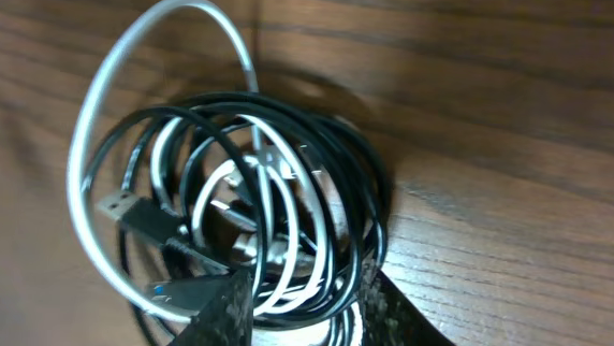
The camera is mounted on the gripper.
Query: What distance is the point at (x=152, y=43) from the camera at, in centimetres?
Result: 14.8 cm
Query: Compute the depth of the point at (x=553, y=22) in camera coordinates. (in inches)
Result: 4.3 in
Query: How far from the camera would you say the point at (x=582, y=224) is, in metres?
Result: 0.116 m
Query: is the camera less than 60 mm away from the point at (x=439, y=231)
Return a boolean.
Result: false
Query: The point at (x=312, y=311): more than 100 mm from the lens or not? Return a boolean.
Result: true
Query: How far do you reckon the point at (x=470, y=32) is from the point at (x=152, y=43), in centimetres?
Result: 12.5 cm
